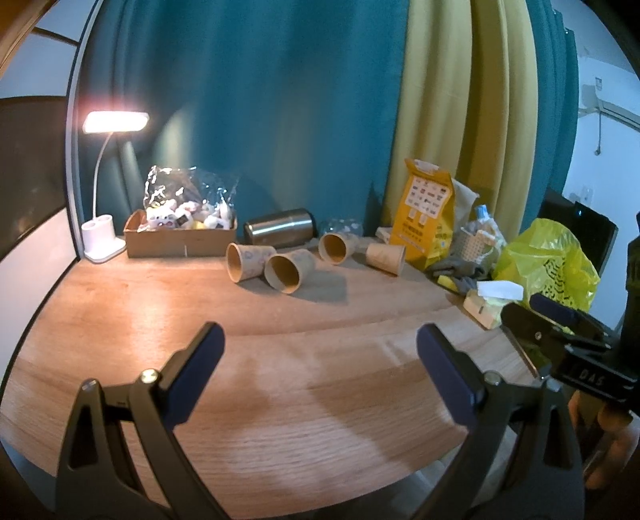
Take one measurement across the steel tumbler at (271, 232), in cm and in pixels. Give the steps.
Actual size ~ 17.1 cm
Opposite edges: (244, 238), (315, 223)
Apparent size = sqrt((315 - 244)**2 + (238 - 223)**2) = 73 px
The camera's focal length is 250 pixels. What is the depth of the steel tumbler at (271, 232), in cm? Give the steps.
Distance = focal length * actual size / apparent size = 250 * 17.1 / 73 = 58.6 cm
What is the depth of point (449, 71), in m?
0.483
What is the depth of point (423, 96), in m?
0.553
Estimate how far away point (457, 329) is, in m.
0.394
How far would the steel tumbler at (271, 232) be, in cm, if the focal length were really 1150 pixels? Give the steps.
Distance = focal length * actual size / apparent size = 1150 * 17.1 / 73 = 269.4 cm
